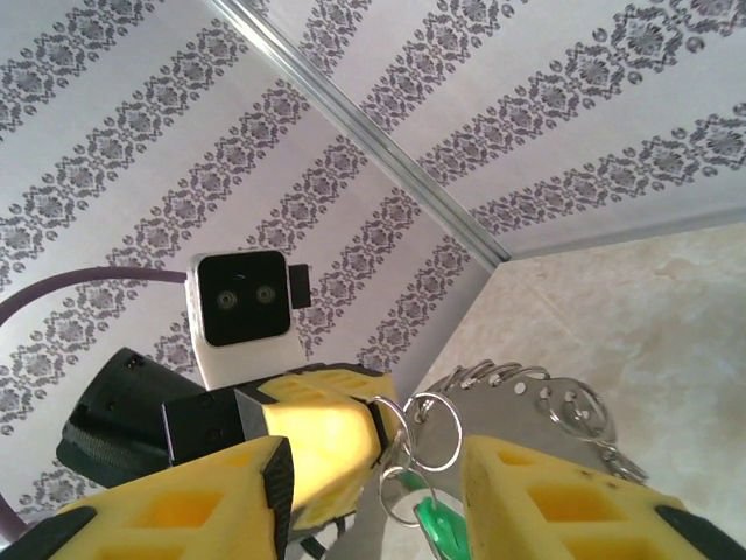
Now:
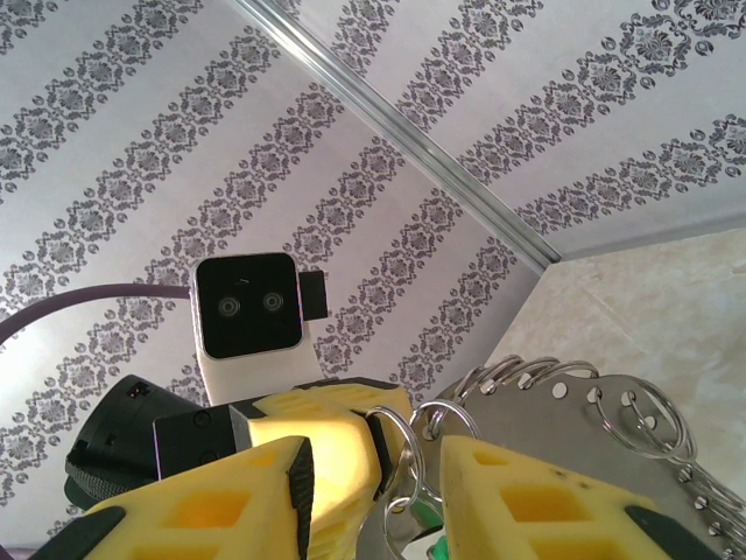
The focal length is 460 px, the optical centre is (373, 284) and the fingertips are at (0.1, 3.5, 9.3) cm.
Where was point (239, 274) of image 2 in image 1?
[236, 270]
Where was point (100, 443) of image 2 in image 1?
[100, 408]
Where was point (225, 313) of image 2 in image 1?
[223, 305]
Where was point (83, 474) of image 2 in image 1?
[85, 435]
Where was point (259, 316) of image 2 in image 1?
[252, 308]
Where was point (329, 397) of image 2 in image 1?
[325, 383]
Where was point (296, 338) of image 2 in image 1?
[285, 327]
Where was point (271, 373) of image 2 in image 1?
[261, 359]
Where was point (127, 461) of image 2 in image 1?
[125, 426]
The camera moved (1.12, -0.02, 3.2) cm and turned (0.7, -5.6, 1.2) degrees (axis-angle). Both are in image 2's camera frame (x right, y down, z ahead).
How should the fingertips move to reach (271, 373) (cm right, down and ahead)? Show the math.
Match in image 1: (261, 359)
Lens distortion: small
Without the rotation = (261, 359) rotated by (-0.7, 5.6, -1.2) degrees = (309, 365)
Shift in x = 309 - 271 = 38 px
Pixels from centre = 309 - 373 = -64 px
Depth = (focal length × move right - pixels from centre × move ahead) / shift = (460 × 1.12 - (-64) × 3.2) / 38 = (515.2 - (-204.8)) / 38 = 720 / 38 = 18.9 cm
Right of the camera = (x - centre x) × depth / focal length = (271 - 373) × 18.9 / 460 = -4.2 cm
Down from the camera = (y - centre y) × depth / focal length = (373 - 284) × 18.9 / 460 = 3.7 cm
Offset = (right, down, depth) - fingertips = (-4.2, 3.7, 18.9) - (0.1, 3.5, 9.3) = (-4.3, 0.2, 9.6) cm
Would closing now pinch that exact spot? no
